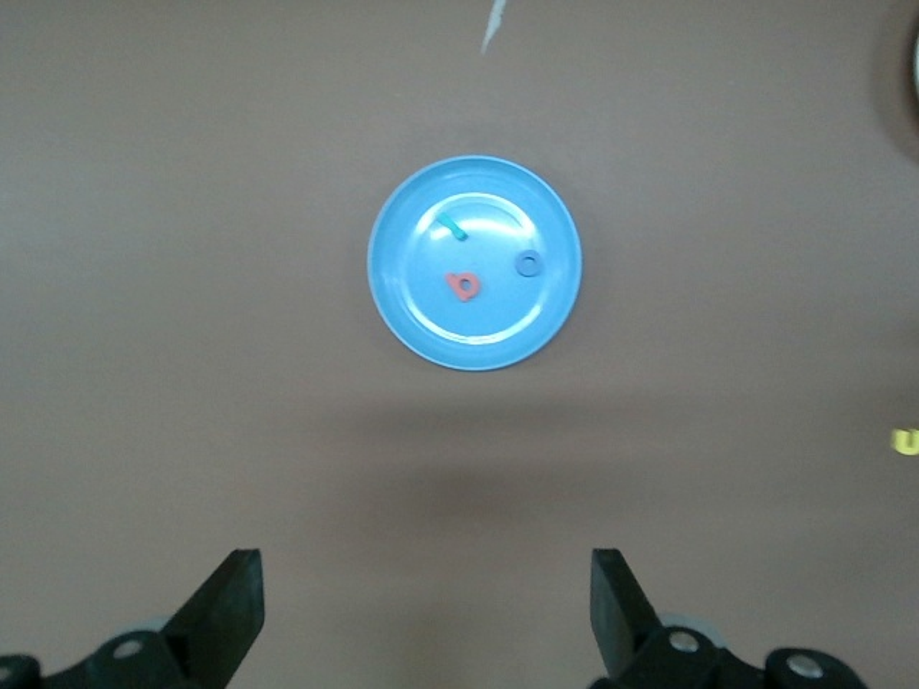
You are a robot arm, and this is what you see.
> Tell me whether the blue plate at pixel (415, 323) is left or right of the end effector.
left
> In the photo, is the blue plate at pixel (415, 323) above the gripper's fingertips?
yes
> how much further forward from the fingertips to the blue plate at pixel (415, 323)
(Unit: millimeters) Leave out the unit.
379
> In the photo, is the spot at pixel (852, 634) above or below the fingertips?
below
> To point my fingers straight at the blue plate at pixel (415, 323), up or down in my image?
up
